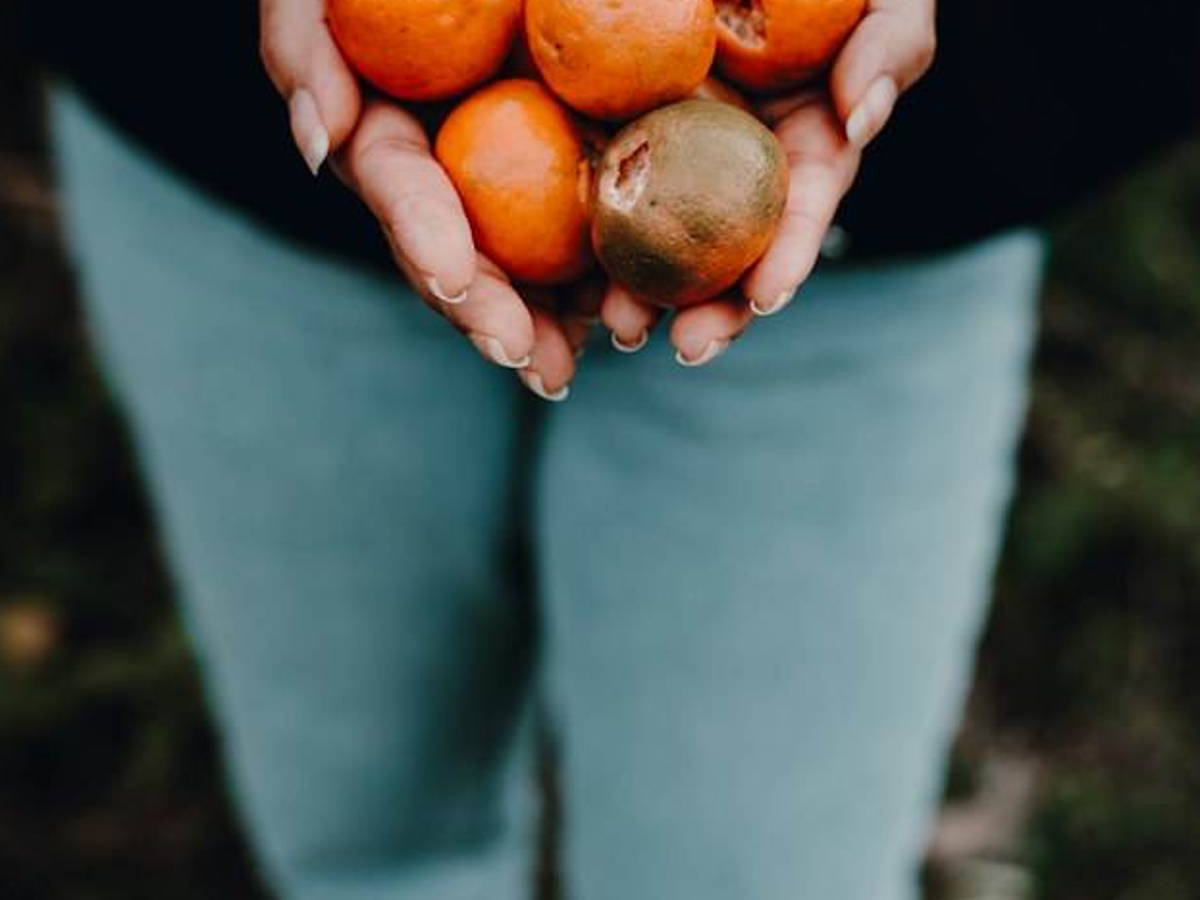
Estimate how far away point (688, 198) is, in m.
0.824
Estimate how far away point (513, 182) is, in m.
0.855
